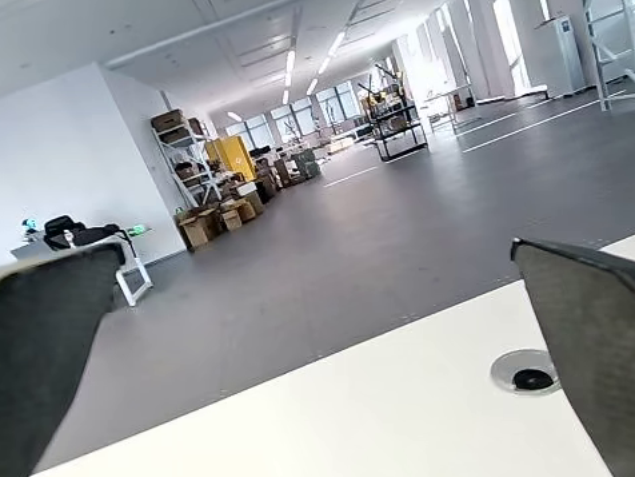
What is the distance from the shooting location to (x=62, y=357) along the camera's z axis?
7.8 cm

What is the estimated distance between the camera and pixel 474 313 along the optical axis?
48.3cm

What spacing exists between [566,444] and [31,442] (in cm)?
32.2

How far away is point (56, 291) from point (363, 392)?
394 mm

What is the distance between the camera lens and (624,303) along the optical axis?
57mm

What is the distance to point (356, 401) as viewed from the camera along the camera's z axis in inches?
16.36

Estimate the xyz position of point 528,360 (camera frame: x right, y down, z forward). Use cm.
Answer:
(20.1, 11.5, 36.8)

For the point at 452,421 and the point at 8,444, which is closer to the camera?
the point at 8,444

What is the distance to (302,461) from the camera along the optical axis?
1.205 feet

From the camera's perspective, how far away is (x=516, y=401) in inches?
12.91

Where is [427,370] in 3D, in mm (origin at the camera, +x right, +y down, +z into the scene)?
(116, 139, 414)

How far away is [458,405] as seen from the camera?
0.351 metres

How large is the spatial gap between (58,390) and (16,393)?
1.2cm

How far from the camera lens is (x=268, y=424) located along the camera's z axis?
1.452 ft

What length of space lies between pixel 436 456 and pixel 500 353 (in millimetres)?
137

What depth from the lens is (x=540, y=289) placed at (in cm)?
8.2

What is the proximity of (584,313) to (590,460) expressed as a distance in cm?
26.8

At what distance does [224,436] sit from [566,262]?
0.461 m

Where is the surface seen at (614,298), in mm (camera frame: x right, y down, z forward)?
(46, 9, 59)
